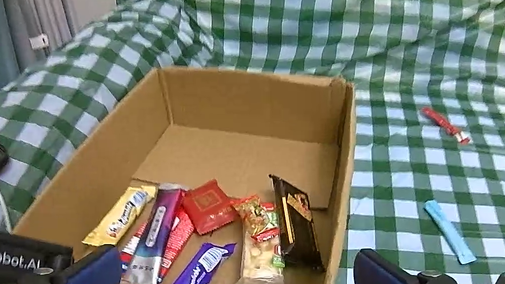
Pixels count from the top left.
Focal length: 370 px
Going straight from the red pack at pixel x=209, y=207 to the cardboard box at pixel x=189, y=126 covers 19 centimetres.
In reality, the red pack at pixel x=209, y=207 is 5 centimetres wide.
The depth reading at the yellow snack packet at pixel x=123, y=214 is 40 centimetres.
